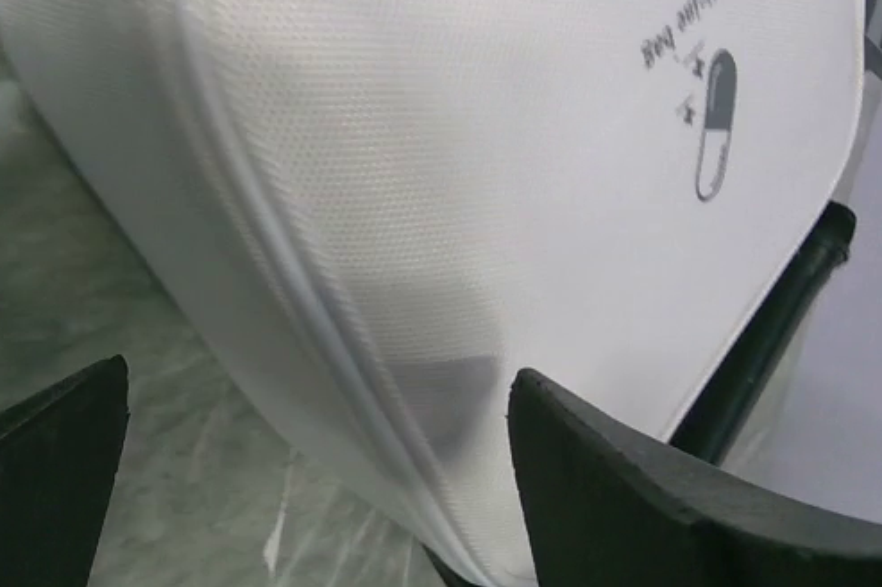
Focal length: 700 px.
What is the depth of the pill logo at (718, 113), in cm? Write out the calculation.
True size ≈ 4.3 cm
Opposite edges: (708, 202), (726, 52)
Size in the image = √((726 - 708)² + (202 - 52)²) = 151 px
Distance = focal length × true size / size in the image = 700 × 4.3 / 151 = 19.9 cm
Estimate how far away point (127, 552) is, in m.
0.229
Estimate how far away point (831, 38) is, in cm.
23.0
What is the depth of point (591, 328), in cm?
18.9
